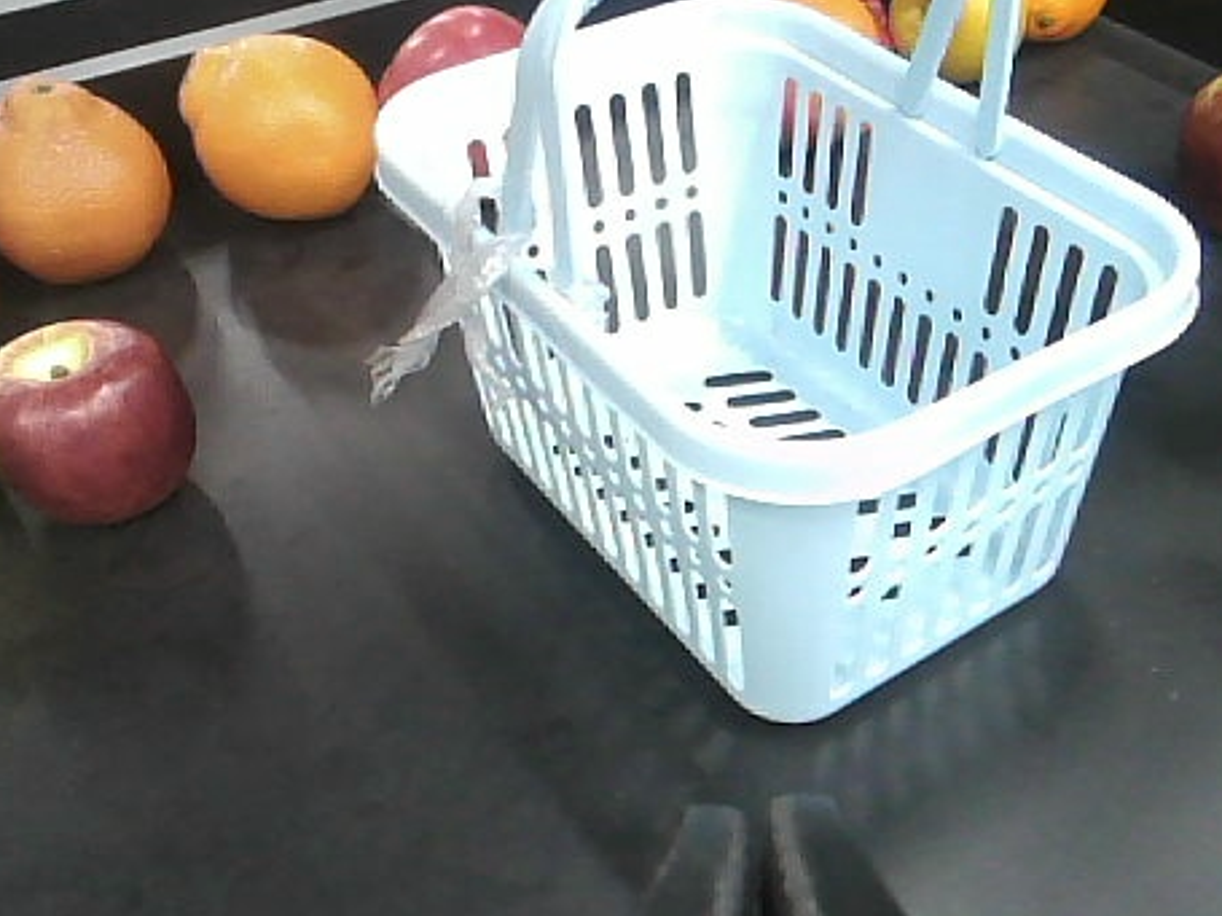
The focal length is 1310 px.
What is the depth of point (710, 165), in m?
0.582
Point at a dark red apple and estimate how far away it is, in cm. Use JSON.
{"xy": [460, 33], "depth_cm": 67.3}
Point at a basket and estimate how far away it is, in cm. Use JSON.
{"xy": [801, 315], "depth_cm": 60.6}
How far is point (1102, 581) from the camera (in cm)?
52.3
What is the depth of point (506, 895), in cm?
42.9
